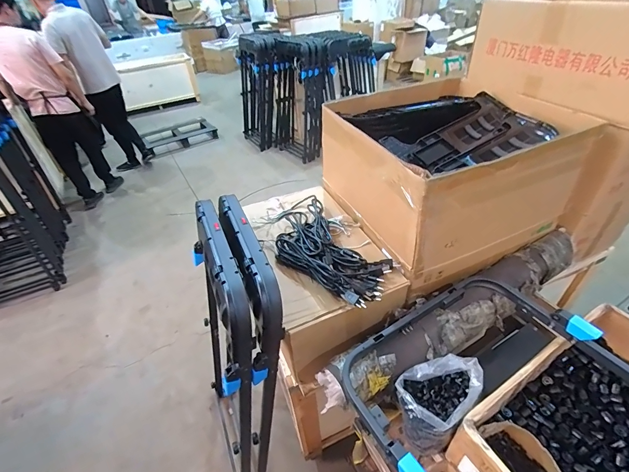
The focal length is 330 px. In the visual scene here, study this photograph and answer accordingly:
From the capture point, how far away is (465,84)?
1156mm

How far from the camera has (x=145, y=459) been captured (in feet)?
4.717

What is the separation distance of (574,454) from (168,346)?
174.2 cm

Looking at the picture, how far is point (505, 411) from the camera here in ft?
2.475

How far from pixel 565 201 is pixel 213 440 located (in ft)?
5.290

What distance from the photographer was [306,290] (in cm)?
84.1

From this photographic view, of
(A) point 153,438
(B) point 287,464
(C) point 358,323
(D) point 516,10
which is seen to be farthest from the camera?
(A) point 153,438

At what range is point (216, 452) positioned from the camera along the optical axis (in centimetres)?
140.7

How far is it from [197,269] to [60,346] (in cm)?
84.3

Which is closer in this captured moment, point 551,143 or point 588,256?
point 551,143

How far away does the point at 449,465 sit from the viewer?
697 millimetres

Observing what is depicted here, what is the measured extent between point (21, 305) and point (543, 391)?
2.813 m

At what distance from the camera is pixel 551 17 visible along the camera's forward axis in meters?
0.862

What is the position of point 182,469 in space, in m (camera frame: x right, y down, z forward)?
(-0.558, 0.985, 1.382)

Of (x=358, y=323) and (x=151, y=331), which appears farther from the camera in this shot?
(x=151, y=331)

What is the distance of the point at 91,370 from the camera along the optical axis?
67.86 inches

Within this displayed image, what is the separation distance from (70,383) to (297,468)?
49.10 inches

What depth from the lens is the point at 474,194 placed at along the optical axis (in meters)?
0.736

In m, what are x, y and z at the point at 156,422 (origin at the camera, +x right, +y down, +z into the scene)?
(-0.746, 0.884, 1.550)

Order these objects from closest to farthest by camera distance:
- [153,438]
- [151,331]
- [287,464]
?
[287,464] → [153,438] → [151,331]

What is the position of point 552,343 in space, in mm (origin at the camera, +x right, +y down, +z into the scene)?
(533, 241, 733)

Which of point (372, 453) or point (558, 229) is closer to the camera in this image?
point (372, 453)

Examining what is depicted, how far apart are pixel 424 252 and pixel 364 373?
12.06 inches
